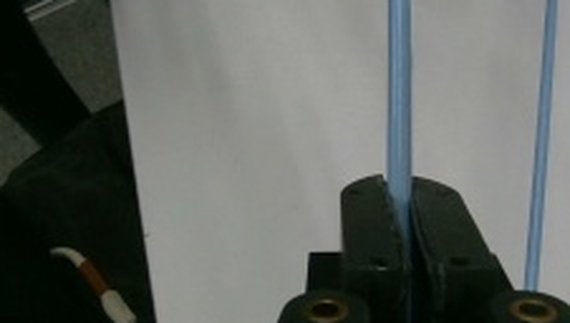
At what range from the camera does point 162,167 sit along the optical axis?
0.277m

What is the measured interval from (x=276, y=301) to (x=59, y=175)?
209mm

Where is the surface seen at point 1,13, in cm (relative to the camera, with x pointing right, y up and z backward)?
(-21.2, 11.1, -44.5)

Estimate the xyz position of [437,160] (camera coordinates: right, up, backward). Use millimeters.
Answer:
(66, 0, -231)

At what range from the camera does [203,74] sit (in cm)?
29.6

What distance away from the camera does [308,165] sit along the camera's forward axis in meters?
0.251

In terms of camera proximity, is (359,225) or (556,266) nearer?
(359,225)

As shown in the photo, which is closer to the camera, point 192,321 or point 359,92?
point 192,321

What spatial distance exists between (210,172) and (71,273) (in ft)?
0.385

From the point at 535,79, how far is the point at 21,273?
0.897 feet

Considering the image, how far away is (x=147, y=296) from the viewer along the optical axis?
1.034ft

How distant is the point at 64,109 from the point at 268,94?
0.311 meters

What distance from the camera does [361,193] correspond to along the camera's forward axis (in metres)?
0.110

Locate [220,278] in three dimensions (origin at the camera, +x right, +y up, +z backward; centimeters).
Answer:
(-2.7, -5.1, -23.9)

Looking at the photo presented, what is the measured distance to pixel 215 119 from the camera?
0.279m

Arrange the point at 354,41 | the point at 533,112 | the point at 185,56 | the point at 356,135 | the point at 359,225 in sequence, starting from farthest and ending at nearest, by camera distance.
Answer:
the point at 185,56, the point at 354,41, the point at 356,135, the point at 533,112, the point at 359,225

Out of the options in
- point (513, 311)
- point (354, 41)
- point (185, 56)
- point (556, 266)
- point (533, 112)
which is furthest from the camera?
point (185, 56)

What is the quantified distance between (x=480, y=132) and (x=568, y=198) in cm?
4.6

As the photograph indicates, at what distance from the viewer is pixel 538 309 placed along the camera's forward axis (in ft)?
0.223

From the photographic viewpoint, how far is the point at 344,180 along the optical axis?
24.2 centimetres

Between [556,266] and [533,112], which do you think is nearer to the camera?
[556,266]

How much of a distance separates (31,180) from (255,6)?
0.194 meters

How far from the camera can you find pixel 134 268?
325 millimetres
